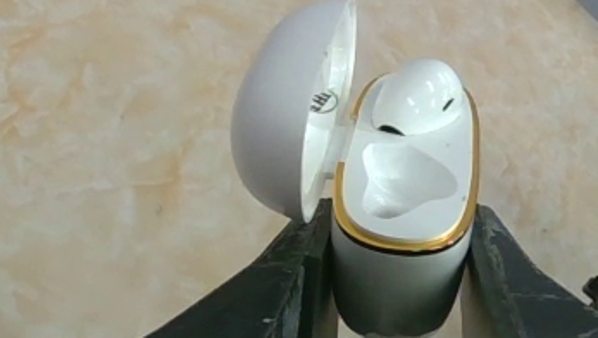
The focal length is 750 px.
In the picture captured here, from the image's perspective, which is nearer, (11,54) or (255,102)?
(255,102)

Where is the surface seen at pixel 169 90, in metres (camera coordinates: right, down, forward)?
(-0.085, -0.053, 0.516)

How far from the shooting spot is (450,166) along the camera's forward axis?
116mm

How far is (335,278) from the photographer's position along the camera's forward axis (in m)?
0.12

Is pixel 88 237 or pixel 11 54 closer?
pixel 88 237

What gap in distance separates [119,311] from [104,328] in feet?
0.04

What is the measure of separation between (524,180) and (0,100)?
39.4 cm

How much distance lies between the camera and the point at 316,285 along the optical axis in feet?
0.35

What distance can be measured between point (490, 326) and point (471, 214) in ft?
0.09

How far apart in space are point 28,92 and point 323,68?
395 mm

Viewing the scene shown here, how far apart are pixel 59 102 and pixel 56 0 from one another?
0.276 feet

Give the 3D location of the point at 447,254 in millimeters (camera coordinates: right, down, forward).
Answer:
(22, 13, 110)

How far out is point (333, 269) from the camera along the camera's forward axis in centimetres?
12.2

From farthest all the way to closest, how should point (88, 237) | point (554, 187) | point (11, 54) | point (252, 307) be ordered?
point (554, 187), point (11, 54), point (88, 237), point (252, 307)

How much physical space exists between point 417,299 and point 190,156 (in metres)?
0.39

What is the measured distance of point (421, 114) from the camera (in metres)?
0.12

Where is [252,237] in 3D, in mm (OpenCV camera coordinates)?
(-27, 42, 482)

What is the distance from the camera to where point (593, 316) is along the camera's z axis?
0.283 ft

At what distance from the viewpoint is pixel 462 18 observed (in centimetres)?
69.3

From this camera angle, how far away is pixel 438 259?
110mm

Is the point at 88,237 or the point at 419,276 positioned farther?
the point at 88,237

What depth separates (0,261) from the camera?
1.365 ft

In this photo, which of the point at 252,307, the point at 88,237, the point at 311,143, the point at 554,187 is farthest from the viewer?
the point at 554,187
